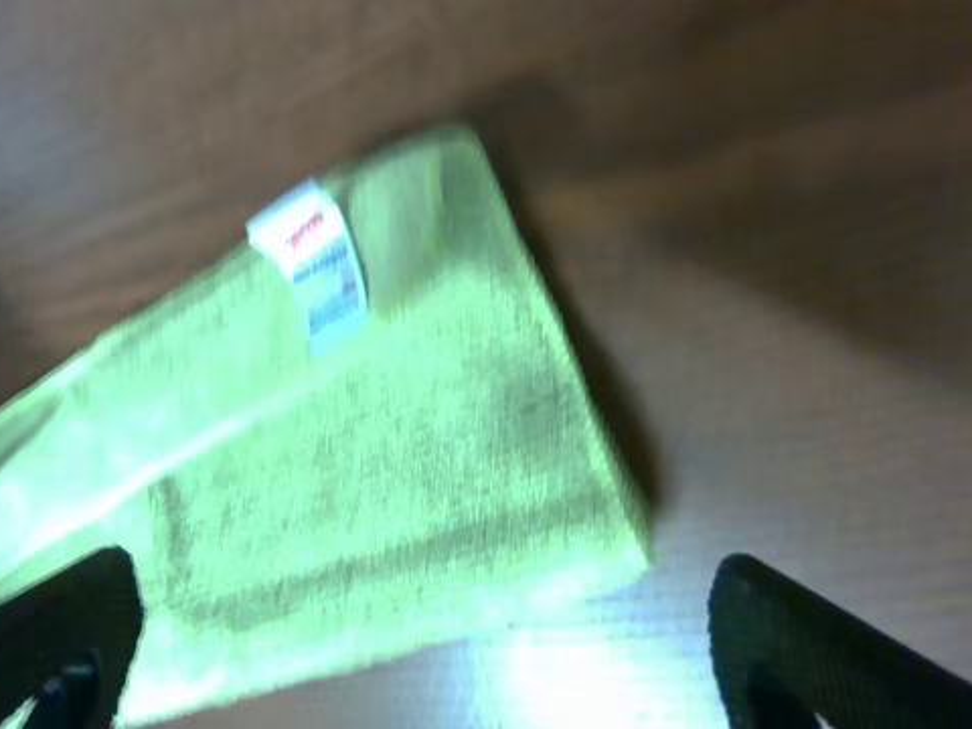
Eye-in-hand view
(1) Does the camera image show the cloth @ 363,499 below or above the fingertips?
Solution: above
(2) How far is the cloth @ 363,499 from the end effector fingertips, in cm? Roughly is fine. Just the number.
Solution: 10
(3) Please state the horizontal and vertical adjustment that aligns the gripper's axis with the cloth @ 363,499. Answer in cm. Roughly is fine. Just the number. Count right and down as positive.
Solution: (-2, 5)
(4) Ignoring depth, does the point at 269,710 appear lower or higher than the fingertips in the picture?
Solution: lower
